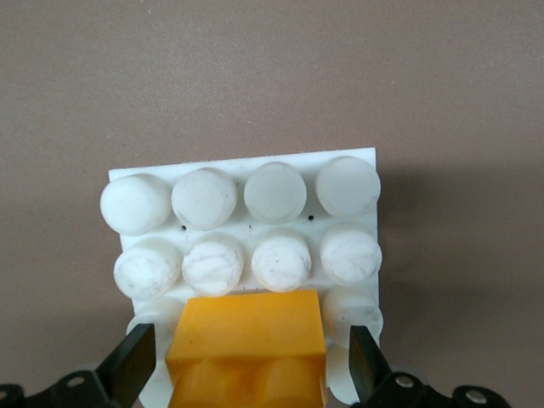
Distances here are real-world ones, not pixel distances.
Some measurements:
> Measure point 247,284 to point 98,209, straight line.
Around 3 inches
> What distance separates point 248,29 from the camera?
Around 5 inches
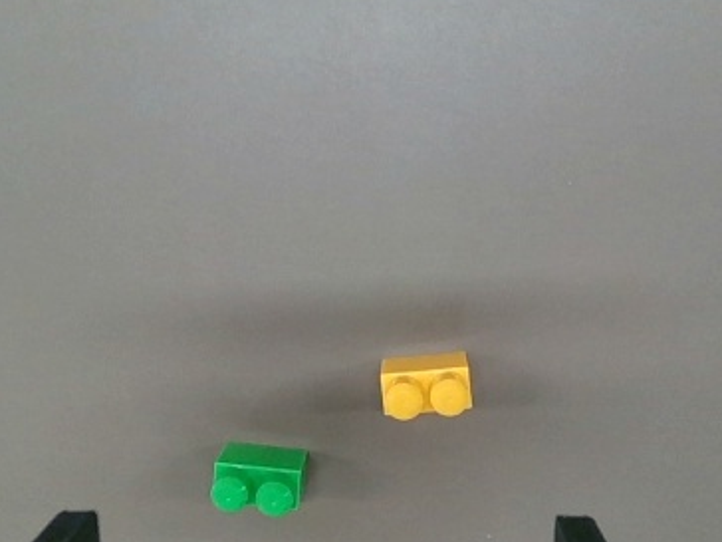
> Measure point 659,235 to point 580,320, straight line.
Around 3 inches
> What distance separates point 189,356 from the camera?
Around 23 inches
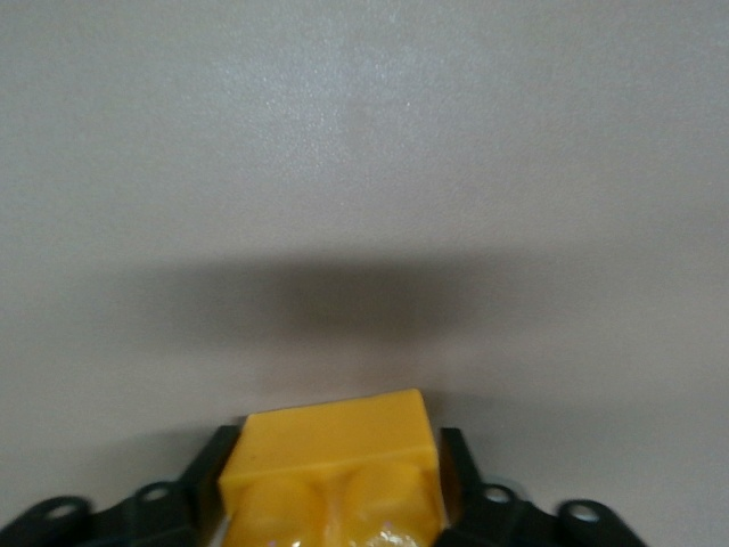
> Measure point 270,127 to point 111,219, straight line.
Around 2 inches
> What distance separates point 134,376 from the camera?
Around 6 inches
